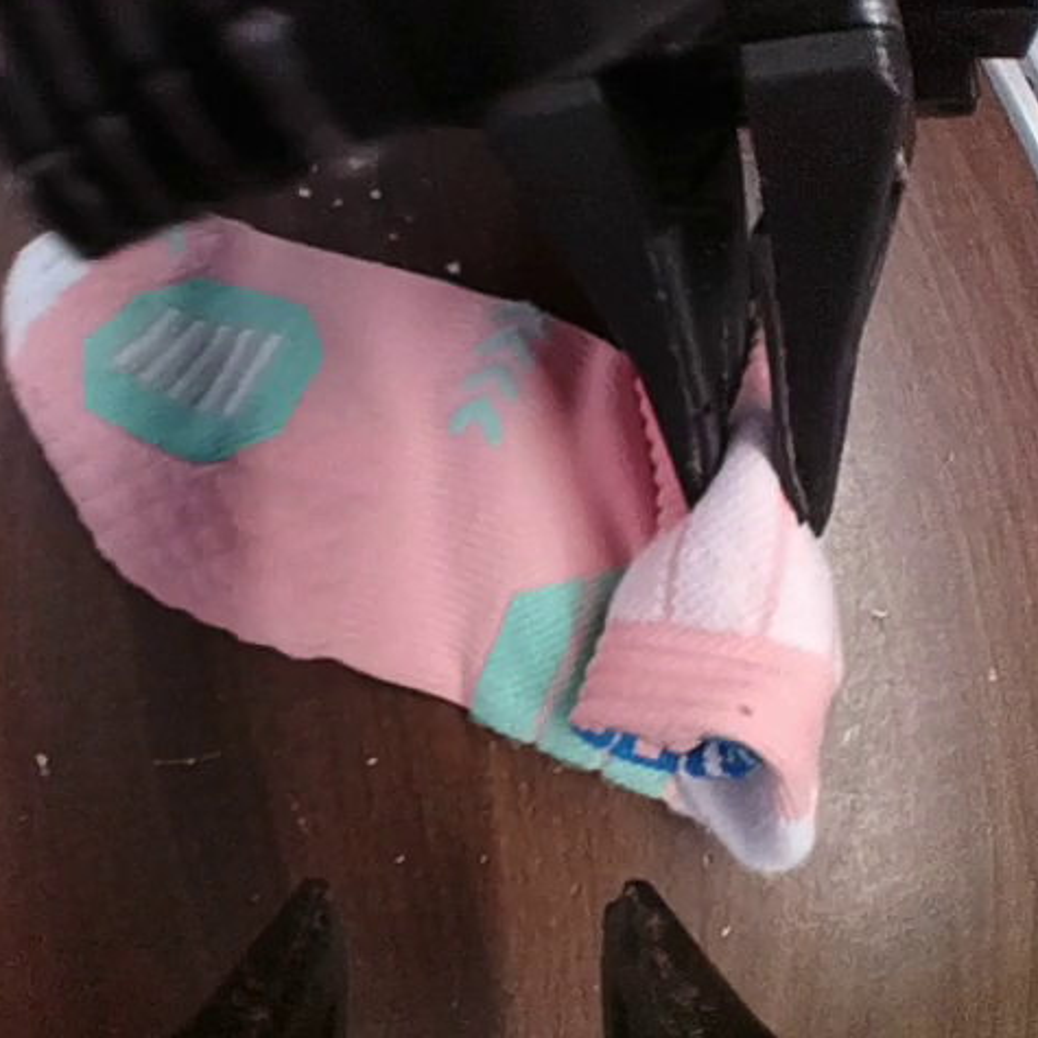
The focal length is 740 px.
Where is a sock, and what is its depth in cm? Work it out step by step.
Location: (387, 470)
Edges: (361, 670), (524, 304)
Size in the image = √((524 - 361)² + (670 - 304)²) = 401 px
Physical size ≈ 8.5 cm
Depth = focal length × physical size / size in the image = 740 × 8.5 / 401 = 15.7 cm
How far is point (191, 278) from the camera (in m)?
0.160
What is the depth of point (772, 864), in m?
0.111
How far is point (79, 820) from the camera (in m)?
0.156
